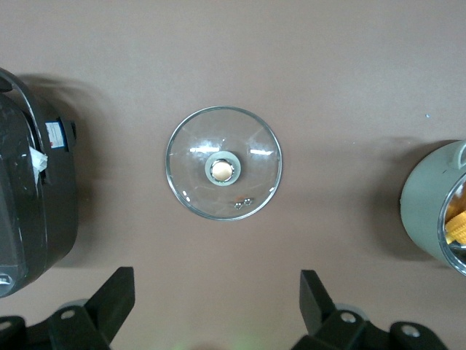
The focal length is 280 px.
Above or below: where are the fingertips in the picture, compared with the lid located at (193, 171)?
In the picture, the fingertips are below the lid located at (193, 171).

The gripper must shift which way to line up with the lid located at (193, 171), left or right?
It's left for the lid located at (193, 171).

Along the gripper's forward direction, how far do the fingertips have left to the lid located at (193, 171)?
0.431m forward.

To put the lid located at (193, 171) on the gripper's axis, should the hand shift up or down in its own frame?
Go up.

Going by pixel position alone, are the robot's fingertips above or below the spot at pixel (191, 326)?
In the camera image, the robot's fingertips are above the spot at pixel (191, 326).

